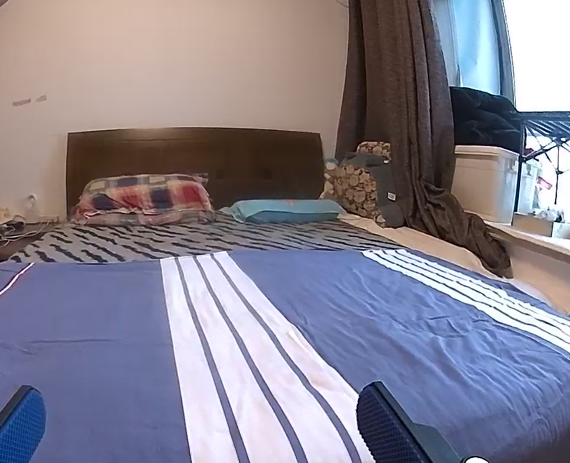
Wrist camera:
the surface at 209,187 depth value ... 83 in
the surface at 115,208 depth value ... 65 in
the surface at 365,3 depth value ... 79 in
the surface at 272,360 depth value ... 20 in
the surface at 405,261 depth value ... 47 in
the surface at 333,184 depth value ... 89 in
